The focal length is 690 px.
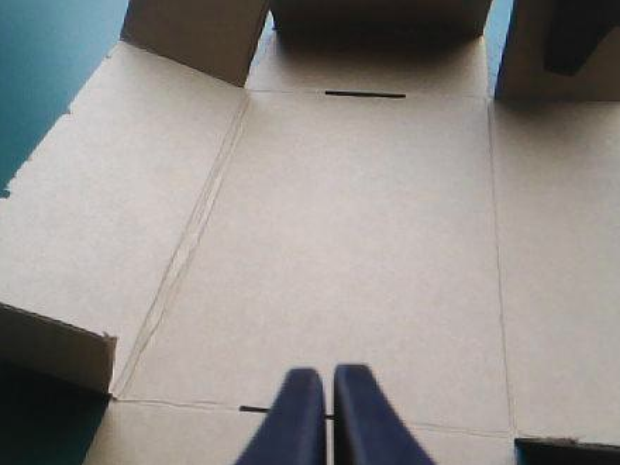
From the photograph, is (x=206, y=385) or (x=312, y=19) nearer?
(x=206, y=385)

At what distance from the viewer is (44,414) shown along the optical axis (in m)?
0.31

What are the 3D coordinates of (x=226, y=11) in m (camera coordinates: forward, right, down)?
(0.459, -0.055, -0.145)

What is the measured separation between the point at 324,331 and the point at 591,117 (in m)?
0.23

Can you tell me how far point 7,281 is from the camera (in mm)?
336

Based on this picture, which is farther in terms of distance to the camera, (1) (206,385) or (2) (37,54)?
(2) (37,54)

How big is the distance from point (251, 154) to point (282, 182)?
0.04m

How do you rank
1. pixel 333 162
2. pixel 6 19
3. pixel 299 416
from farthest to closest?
pixel 6 19
pixel 333 162
pixel 299 416

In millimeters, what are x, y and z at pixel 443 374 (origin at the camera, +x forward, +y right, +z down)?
(308, 59, 63)

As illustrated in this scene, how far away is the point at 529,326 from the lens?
1.058ft

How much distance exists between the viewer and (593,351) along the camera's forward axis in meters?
0.31

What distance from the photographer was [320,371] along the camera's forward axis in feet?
1.03

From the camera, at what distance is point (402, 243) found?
36.7 centimetres

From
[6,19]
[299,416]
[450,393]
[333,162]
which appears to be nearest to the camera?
[299,416]

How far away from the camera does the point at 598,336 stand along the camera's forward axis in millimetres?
315

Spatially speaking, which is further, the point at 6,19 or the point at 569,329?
the point at 6,19

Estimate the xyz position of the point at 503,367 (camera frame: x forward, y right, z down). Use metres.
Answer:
(0.308, 0.086, 0.060)

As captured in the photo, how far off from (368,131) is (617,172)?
148 mm

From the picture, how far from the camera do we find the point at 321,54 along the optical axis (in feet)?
1.68

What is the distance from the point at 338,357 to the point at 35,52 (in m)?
0.39

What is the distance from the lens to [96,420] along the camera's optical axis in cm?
30.7

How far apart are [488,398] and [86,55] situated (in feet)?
1.36

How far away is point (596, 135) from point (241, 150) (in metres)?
0.22
